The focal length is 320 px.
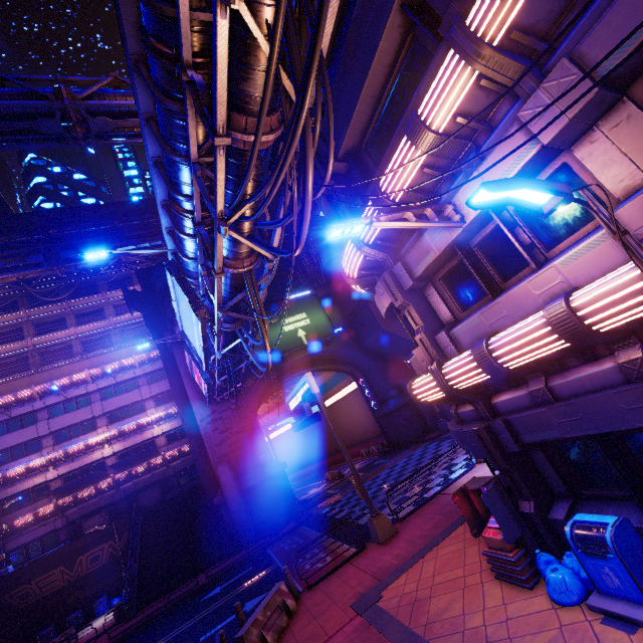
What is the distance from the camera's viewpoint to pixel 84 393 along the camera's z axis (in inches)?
1455

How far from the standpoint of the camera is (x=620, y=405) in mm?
5492

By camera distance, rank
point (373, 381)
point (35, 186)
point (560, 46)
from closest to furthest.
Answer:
point (560, 46), point (373, 381), point (35, 186)

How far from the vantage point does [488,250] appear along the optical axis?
748 cm

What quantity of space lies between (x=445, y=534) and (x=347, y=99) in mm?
13647

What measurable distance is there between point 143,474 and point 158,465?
1659 millimetres

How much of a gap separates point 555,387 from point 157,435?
40176 mm

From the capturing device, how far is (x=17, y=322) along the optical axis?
44.5m

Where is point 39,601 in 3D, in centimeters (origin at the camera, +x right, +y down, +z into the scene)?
(-2263, 2246, 2581)

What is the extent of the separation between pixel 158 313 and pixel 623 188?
115 feet

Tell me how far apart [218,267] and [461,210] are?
7.46 metres

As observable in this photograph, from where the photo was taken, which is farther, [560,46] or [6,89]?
[6,89]

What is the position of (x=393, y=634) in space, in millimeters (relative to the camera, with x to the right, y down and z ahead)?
(1621, 7061, 7254)

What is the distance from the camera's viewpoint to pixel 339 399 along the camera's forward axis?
43.8m

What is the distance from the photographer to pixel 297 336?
106 feet

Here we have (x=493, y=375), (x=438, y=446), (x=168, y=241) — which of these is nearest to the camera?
(x=493, y=375)

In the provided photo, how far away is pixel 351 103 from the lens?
29.4ft

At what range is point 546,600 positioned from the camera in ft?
20.1

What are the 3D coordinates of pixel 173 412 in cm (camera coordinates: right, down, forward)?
(-1762, 1081, 3822)

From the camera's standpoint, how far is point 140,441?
36.3 meters

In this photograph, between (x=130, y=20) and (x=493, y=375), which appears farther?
(x=130, y=20)

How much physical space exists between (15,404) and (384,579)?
43.3 metres
